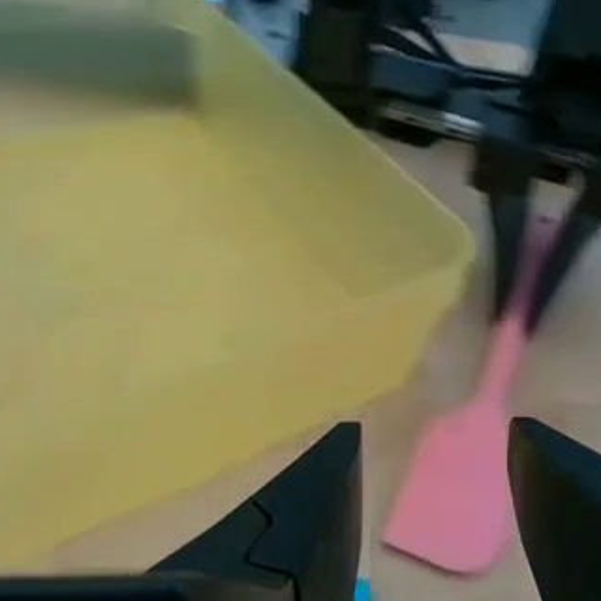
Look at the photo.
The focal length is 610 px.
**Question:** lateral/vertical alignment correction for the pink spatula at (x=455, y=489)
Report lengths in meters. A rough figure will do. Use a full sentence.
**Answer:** Aiming the tool tip at the pink spatula at (x=455, y=489) without moving forward requires 0.02 m right and 0.07 m down.

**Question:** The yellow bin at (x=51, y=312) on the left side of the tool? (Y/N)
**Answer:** Y.

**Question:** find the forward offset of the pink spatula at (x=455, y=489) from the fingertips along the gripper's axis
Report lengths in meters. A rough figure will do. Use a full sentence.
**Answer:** The fingertips would draw level with the pink spatula at (x=455, y=489) after a forward move of 0.08 m.

